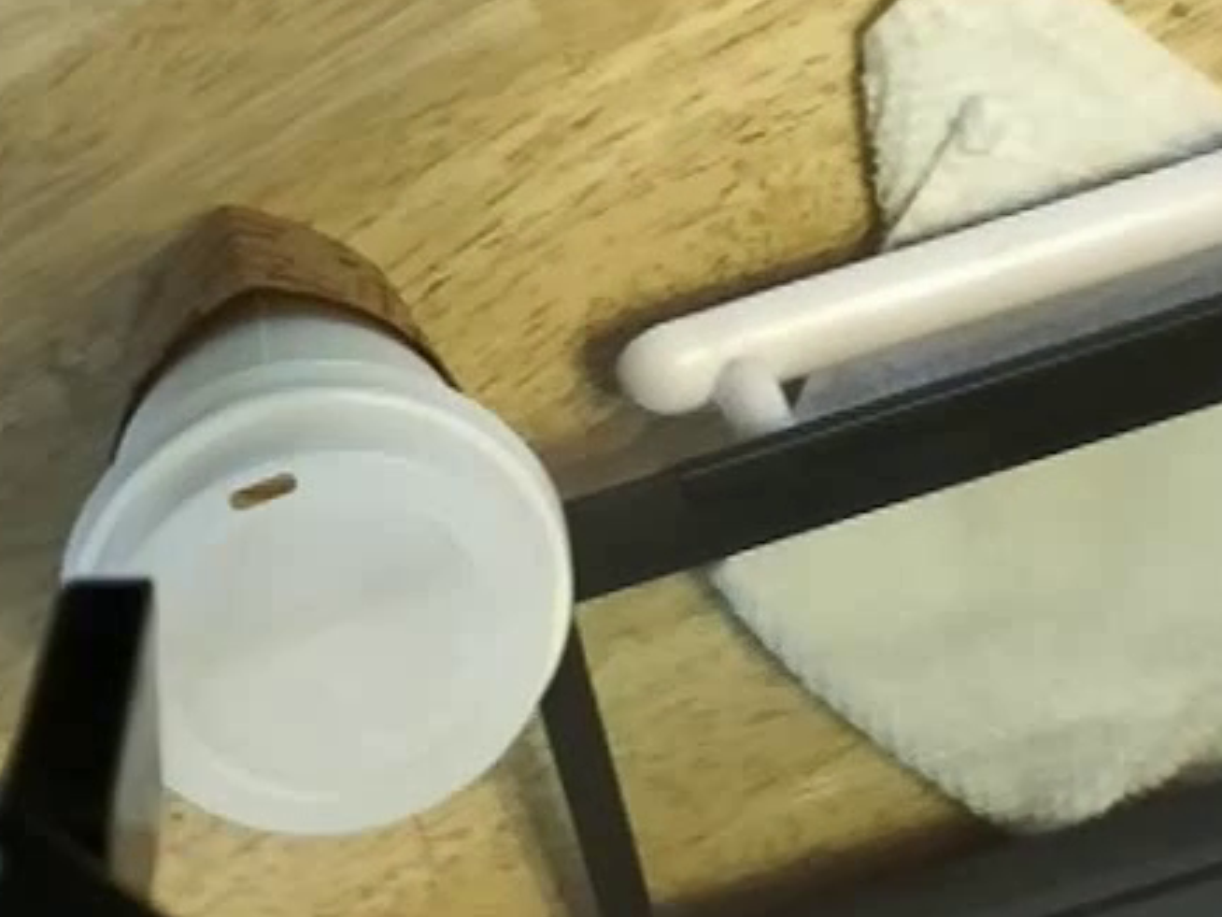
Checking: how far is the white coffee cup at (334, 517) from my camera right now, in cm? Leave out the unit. 33.7
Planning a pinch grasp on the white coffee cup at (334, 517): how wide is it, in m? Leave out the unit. 0.084
